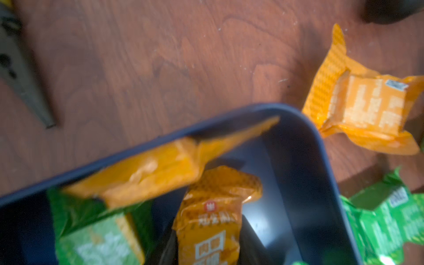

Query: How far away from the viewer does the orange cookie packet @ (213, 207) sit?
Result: about 2.7 inches
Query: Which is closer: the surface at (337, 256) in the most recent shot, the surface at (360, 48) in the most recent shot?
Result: the surface at (337, 256) in the most recent shot
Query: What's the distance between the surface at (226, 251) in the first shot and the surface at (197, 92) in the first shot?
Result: about 3.7 inches
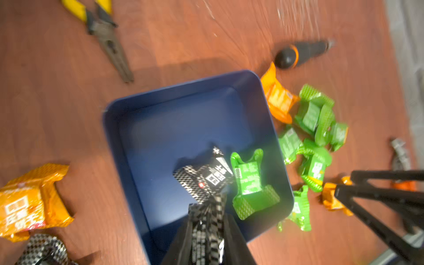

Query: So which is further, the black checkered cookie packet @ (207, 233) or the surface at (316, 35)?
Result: the surface at (316, 35)
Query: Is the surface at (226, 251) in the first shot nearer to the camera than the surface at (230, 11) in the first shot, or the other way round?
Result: the surface at (226, 251) in the first shot
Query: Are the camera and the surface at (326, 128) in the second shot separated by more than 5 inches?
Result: yes
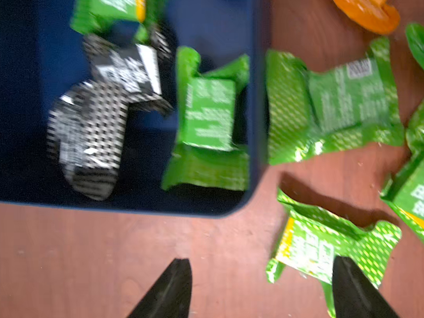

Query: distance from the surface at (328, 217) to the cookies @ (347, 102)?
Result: about 2.7 inches
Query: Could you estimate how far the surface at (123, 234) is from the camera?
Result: about 9.2 inches
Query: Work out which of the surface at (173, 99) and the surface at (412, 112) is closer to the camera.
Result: the surface at (412, 112)
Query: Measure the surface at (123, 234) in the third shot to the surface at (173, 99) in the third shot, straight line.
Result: about 4.4 inches
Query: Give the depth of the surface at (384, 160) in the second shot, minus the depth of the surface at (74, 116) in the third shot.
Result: 6.4 inches
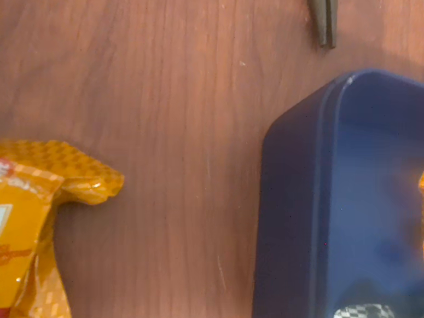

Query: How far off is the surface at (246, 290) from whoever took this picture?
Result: about 6.4 inches
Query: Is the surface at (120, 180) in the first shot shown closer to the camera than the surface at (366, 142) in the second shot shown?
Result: yes
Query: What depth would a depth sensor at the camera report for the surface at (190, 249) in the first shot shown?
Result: about 2.5 inches
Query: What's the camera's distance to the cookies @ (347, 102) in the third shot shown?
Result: about 5.4 inches
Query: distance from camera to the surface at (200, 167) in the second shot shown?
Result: about 8.2 inches
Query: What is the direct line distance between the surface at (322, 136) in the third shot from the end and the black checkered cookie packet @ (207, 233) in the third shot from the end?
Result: about 11.6 inches
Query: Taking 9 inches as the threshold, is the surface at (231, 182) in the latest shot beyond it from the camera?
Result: no
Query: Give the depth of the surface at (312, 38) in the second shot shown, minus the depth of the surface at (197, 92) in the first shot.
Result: 7.6 inches
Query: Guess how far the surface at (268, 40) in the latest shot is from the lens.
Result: about 7.4 inches
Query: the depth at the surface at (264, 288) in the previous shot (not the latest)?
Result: about 7.8 inches
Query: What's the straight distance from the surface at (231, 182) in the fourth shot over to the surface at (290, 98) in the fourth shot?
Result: about 2.0 inches
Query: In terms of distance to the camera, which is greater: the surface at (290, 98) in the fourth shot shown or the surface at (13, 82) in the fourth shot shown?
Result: the surface at (290, 98) in the fourth shot shown
